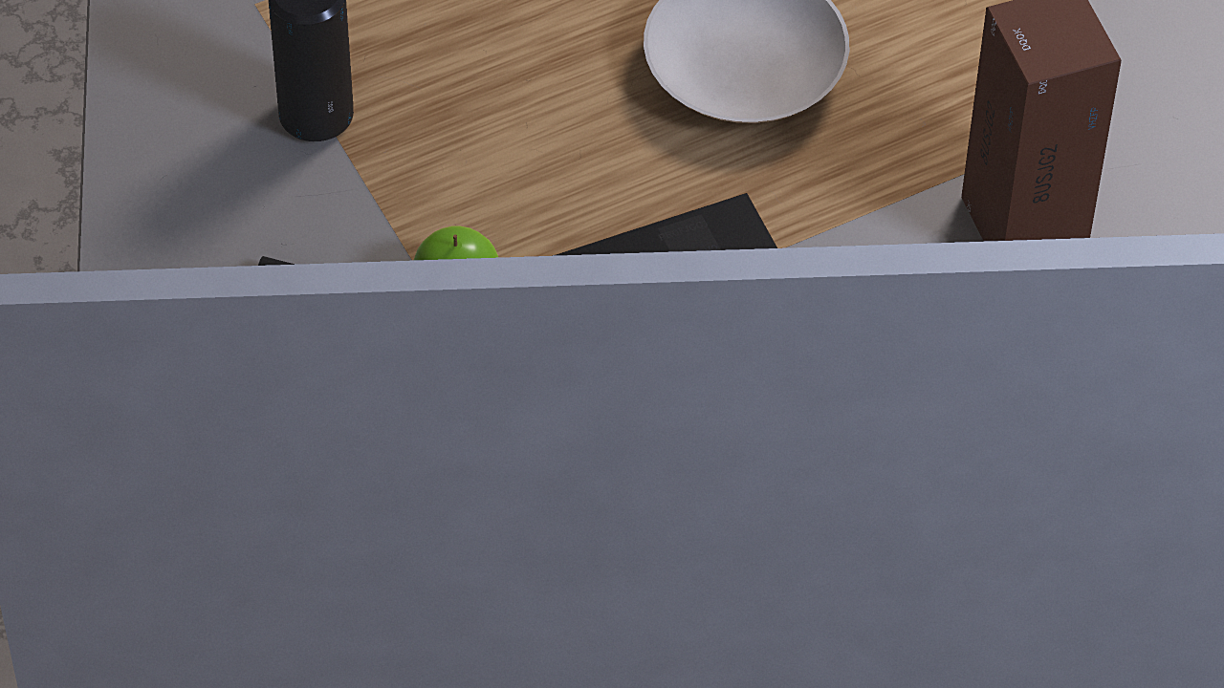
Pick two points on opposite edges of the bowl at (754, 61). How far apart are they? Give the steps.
Real size: about 14.1 cm
Endpoints: (647, 61), (846, 61)
Size in pixels = 846 - 647 = 199 px
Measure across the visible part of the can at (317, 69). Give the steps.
Real size: about 5.2 cm
Endpoints: (274, 72), (350, 67)
Size in pixels = sqrt((350 - 274)^2 + (72 - 67)^2) = 76 px
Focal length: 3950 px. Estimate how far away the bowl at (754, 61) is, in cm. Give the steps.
Distance = focal length * real size / size in pixels = 3950 * 14.1 / 199 = 279.9 cm
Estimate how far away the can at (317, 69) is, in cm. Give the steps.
Distance = focal length * real size / size in pixels = 3950 * 5.2 / 76 = 270.3 cm
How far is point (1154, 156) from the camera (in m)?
2.791
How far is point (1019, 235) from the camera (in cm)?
269.8
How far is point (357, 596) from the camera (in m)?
2.309
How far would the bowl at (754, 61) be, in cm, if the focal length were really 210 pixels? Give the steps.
Distance = focal length * real size / size in pixels = 210 * 14.1 / 199 = 14.9 cm
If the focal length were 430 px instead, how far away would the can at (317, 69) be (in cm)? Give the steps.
Distance = focal length * real size / size in pixels = 430 * 5.2 / 76 = 29.4 cm
